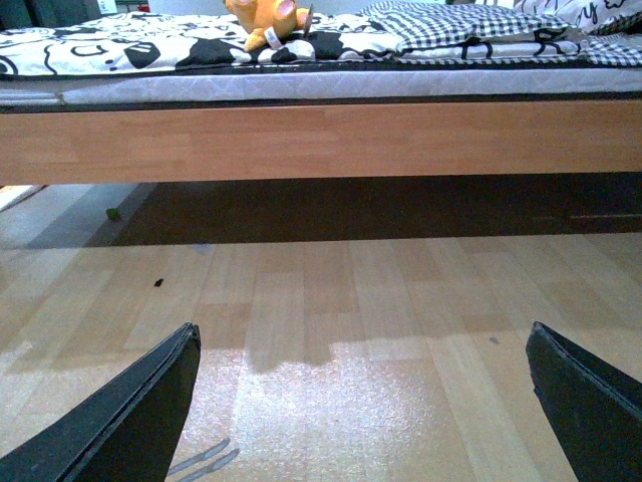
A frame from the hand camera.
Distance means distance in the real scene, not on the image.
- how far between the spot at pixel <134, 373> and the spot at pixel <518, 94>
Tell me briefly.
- 103.9cm or so.
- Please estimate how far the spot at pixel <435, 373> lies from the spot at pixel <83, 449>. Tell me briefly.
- I'd say 80.8cm.
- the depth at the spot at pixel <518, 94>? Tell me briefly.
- Around 91.5cm.
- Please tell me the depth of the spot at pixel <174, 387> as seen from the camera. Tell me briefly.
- That's 8.6cm.
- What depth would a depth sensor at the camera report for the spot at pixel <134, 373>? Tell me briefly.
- It's roughly 8.1cm from the lens.
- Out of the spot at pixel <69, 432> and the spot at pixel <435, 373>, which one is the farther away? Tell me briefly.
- The spot at pixel <435, 373> is more distant.
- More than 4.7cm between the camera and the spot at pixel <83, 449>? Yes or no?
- yes
